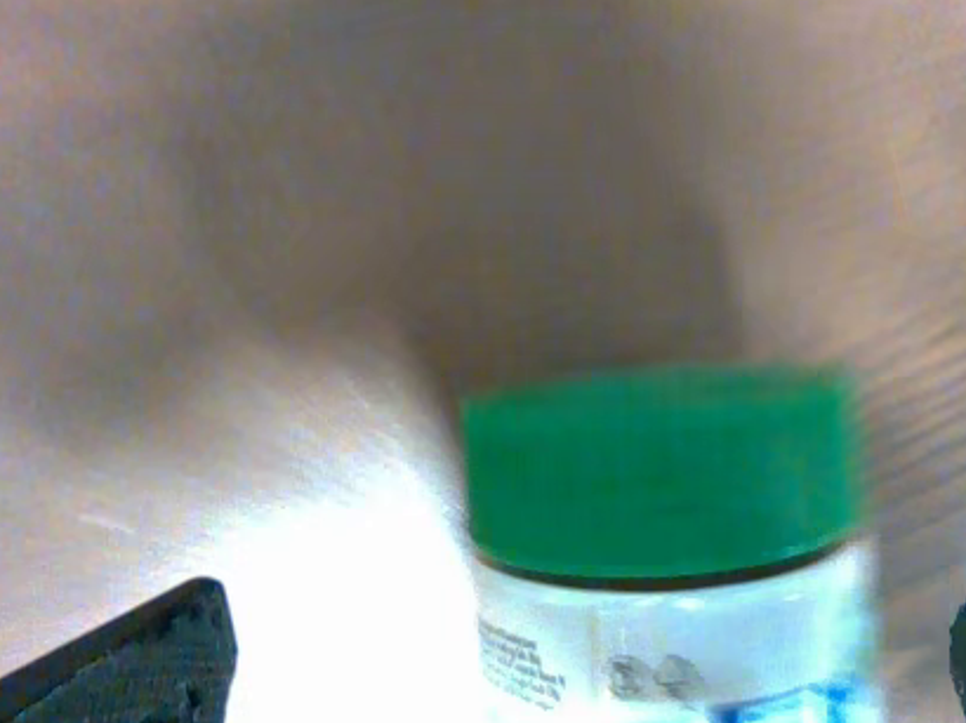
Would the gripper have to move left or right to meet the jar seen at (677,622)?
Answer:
It's right for the jar seen at (677,622).
